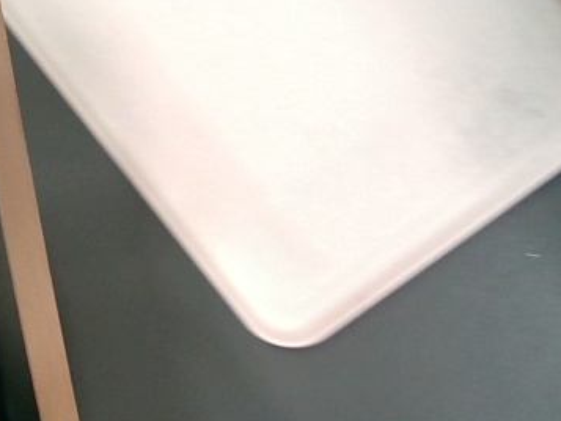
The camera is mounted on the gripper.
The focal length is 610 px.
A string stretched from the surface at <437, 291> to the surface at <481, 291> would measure 1.1 inches.
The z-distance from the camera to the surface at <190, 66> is 15.0 inches.
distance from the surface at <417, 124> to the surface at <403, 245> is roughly 3.0 inches
